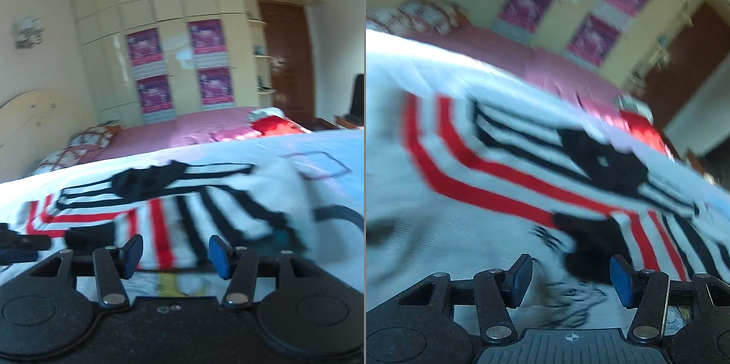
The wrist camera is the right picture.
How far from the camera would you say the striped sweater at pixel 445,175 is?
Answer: 16.8 cm
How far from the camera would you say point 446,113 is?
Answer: 21.9 cm
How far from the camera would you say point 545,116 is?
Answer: 31.9 cm
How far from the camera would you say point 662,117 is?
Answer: 334.5 cm
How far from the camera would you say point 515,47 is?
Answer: 161.5 cm
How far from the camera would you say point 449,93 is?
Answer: 24.7 cm
